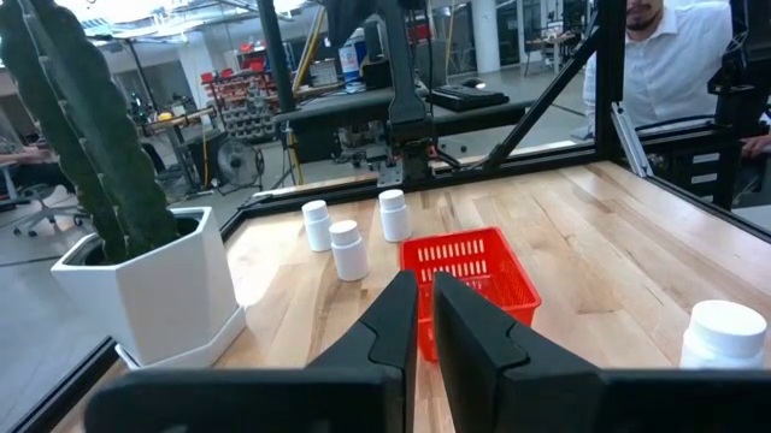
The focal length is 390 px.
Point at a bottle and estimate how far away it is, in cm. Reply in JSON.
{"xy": [394, 212], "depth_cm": 57.3}
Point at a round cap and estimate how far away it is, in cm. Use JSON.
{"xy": [729, 326], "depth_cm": 24.1}
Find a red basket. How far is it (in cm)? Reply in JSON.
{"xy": [472, 254], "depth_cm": 45.7}
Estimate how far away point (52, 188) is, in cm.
365.6
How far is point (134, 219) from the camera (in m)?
0.352
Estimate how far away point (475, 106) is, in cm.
115.4
